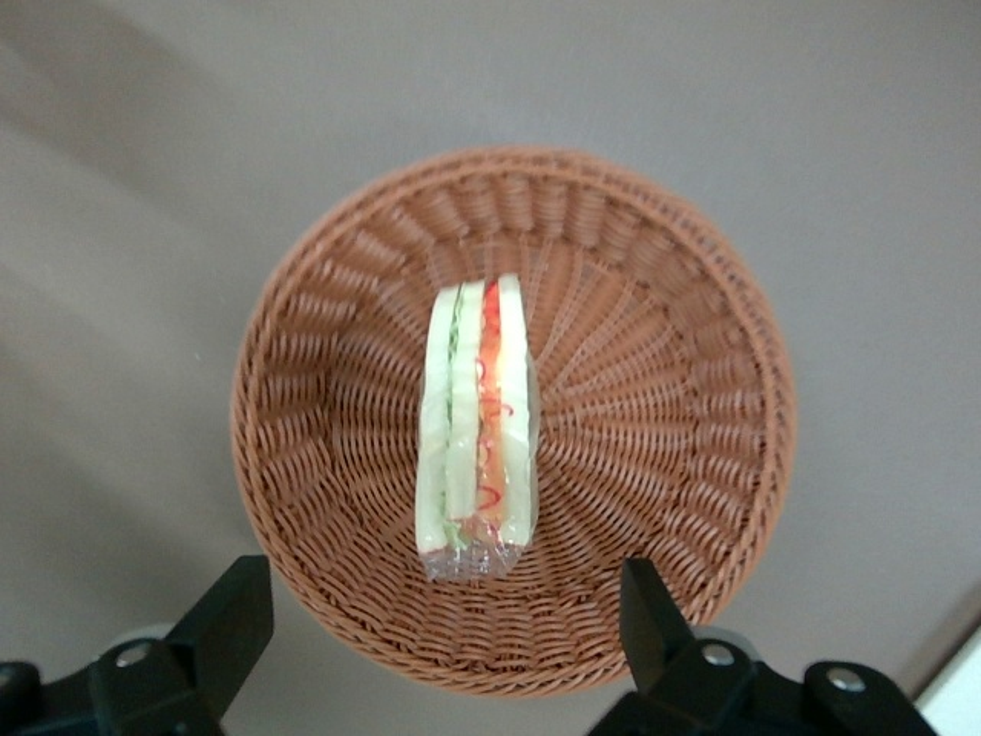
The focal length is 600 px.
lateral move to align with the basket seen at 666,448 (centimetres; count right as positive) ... 11.3
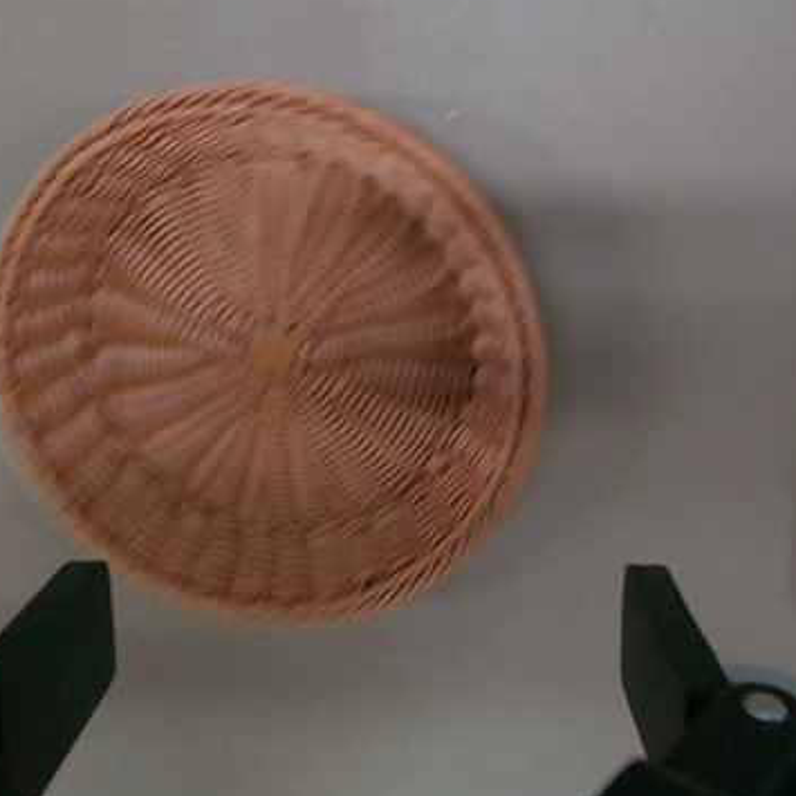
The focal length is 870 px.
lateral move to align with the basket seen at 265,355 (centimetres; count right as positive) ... -8.4
